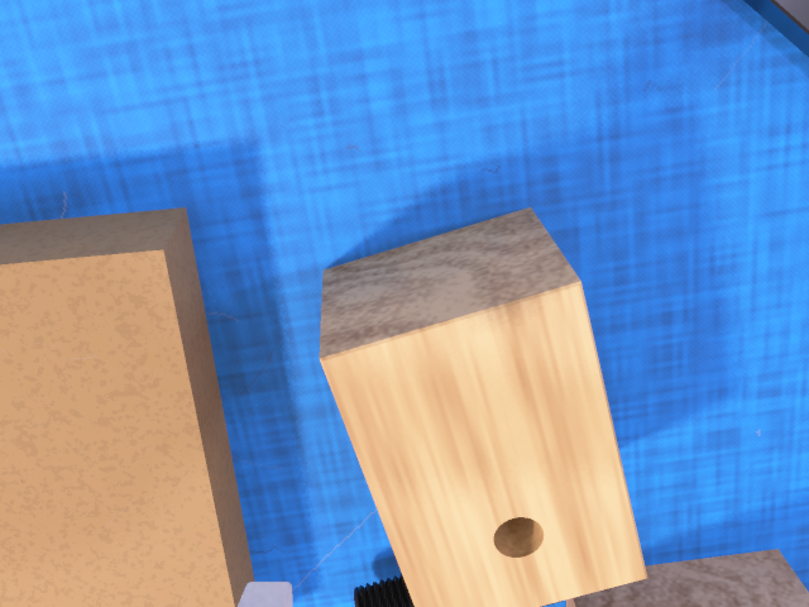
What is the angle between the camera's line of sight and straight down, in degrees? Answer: 25°
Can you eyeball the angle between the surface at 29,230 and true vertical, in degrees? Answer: 0°
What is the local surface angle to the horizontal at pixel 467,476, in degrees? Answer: 0°
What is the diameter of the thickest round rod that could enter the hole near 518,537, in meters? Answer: 0.011 m
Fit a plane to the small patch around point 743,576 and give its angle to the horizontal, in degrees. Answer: 90°
